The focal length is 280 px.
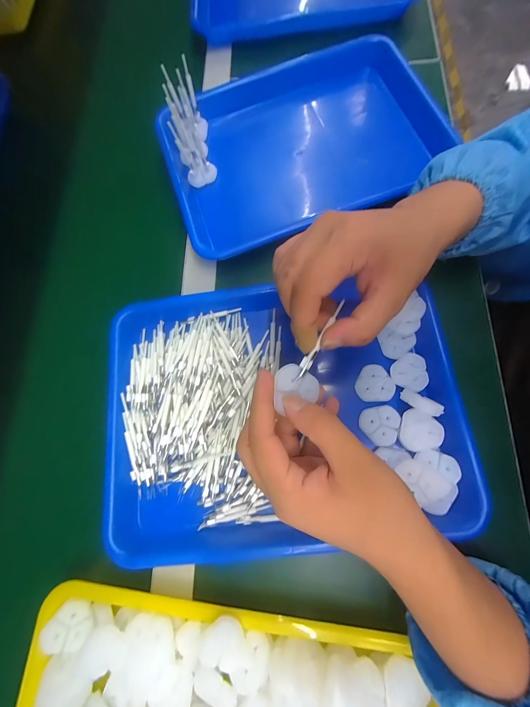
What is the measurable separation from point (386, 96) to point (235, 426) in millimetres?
478

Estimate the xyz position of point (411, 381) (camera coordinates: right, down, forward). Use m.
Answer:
(0.143, 0.027, 0.269)

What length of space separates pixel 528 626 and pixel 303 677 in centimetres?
15.7

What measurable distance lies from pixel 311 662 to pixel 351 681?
0.029 metres

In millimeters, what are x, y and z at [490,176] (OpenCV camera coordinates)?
(179, -140, 219)

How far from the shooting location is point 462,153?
231 millimetres

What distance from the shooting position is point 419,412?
0.845 ft

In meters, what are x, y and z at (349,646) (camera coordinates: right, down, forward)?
(0.065, 0.227, 0.213)

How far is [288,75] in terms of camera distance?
372 millimetres

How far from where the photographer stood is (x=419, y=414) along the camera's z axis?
0.844 ft

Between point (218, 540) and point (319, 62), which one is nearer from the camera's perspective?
point (218, 540)

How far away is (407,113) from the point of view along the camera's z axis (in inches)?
14.36

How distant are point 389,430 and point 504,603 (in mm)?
128

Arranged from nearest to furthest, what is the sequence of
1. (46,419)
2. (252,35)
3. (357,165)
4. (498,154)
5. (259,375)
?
(259,375) < (498,154) < (357,165) < (252,35) < (46,419)

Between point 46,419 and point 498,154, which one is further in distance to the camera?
point 46,419

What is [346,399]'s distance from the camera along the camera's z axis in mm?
285

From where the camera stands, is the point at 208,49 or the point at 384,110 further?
the point at 208,49

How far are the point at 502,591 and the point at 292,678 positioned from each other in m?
0.164

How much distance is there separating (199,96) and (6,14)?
40.3cm

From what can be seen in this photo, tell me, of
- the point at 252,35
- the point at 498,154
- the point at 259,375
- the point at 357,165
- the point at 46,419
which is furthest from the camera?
the point at 46,419

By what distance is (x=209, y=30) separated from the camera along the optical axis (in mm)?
400

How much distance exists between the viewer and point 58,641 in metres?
0.228

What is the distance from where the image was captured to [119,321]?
11.38 inches
